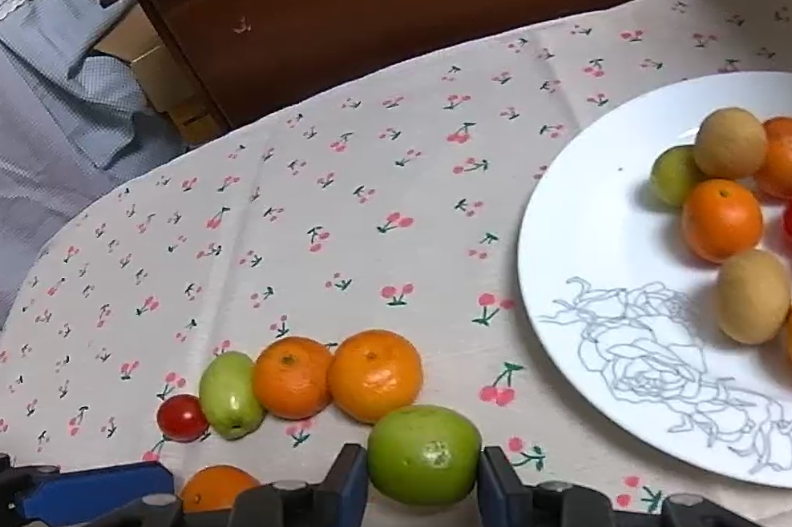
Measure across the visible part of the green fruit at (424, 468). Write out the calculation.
Real span ≈ 2.5 cm
Edges: (424, 405), (424, 505)
Apparent span = 505 − 405 = 100 px
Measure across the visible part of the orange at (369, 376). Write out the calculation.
Real span ≈ 3.3 cm
Edges: (333, 395), (417, 351)
Apparent span = √((417 − 333)² + (395 − 351)²) = 95 px
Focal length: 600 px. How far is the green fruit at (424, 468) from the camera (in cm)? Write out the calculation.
Depth = focal length × real span / apparent span = 600 × 2.5 / 100 = 15.0 cm
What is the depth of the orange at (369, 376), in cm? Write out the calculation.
Depth = focal length × real span / apparent span = 600 × 3.3 / 95 = 20.8 cm
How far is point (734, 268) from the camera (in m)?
0.160
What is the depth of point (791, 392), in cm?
15.1
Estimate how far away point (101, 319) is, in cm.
32.7
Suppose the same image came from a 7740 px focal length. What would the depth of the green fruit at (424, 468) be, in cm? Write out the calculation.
Depth = focal length × real span / apparent span = 7740 × 2.5 / 100 = 193.5 cm
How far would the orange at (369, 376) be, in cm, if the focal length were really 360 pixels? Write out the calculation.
Depth = focal length × real span / apparent span = 360 × 3.3 / 95 = 12.5 cm
